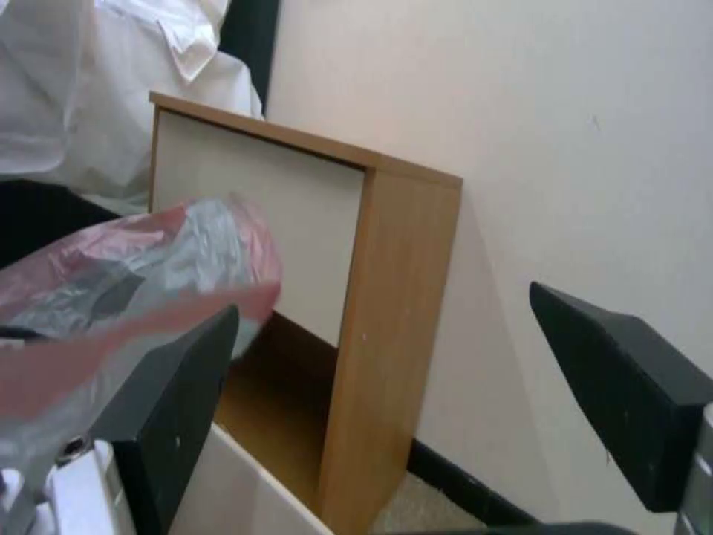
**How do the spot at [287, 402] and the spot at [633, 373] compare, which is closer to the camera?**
the spot at [633, 373]

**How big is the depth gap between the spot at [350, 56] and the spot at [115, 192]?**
~0.17 metres

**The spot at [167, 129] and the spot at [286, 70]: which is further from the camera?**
the spot at [286, 70]

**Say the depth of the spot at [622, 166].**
~0.53 metres

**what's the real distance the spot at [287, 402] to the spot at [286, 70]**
~0.55 metres

